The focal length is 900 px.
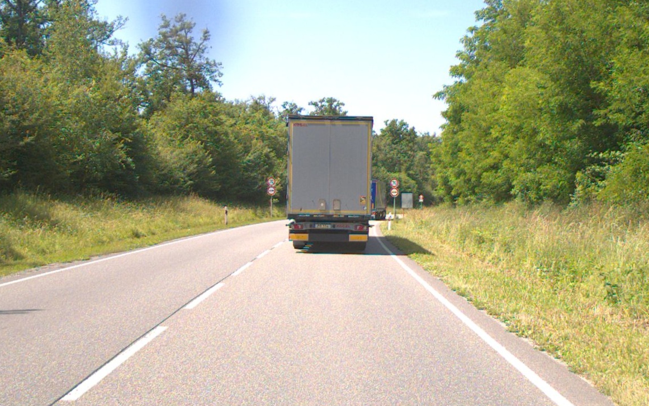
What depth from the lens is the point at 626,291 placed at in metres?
13.1

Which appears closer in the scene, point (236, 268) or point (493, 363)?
point (493, 363)

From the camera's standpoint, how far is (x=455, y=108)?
55484 mm

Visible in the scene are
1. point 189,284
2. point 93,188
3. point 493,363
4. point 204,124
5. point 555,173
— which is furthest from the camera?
point 204,124

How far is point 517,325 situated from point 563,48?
19.8 m

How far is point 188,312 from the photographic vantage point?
1245 centimetres

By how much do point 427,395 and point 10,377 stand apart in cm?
361

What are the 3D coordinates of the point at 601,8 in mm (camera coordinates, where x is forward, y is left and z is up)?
(28076, -8703, 5822)

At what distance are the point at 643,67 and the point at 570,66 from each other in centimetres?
568

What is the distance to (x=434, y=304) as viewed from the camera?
13802 millimetres

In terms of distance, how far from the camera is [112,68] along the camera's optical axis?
189 feet

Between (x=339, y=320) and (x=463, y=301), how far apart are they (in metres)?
3.19

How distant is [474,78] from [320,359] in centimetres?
4519

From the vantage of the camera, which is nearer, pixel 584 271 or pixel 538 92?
pixel 584 271

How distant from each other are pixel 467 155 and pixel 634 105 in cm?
1988

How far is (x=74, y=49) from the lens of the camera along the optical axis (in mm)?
47420

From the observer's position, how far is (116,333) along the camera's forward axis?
34.3 ft

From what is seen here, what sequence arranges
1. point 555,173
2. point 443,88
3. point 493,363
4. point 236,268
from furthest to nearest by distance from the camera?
point 443,88 > point 555,173 > point 236,268 > point 493,363

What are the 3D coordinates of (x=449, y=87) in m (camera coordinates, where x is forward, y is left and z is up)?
(59.15, -8.21, 7.22)

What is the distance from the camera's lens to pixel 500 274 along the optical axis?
1976cm

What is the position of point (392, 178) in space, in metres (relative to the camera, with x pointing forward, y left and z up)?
(77.64, -5.86, 2.06)

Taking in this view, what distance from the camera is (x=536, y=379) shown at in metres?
7.84

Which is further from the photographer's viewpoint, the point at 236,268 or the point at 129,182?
the point at 129,182
